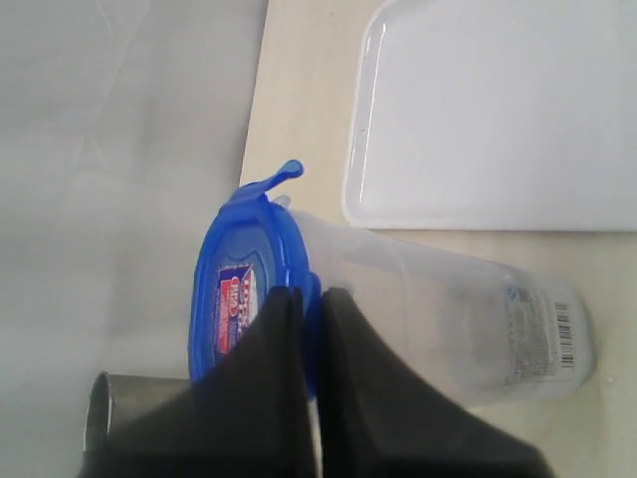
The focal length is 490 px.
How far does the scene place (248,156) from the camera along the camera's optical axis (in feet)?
2.054

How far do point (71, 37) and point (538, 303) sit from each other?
53.4 cm

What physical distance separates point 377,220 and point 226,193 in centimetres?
29.7

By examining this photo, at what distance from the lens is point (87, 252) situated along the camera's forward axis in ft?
1.784

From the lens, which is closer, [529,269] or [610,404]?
[610,404]

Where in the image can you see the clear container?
(438, 320)

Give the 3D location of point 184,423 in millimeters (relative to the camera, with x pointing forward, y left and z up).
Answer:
(60, 16, -25)

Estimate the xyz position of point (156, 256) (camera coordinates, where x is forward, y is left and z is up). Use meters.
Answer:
(0.584, 0.190, -0.047)

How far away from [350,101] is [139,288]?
32.8 centimetres

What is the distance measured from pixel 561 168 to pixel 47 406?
53.6 cm

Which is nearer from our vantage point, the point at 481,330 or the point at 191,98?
the point at 481,330

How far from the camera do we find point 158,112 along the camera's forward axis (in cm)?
58.4

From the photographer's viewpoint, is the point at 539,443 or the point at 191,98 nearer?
the point at 539,443

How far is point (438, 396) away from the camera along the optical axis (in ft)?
0.234

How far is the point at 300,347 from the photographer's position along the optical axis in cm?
8.9

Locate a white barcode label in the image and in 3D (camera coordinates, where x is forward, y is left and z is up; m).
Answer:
(542, 333), at (0.220, -0.100, -0.052)

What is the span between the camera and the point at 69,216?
0.535m

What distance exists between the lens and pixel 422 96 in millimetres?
370

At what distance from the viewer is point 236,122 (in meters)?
0.636
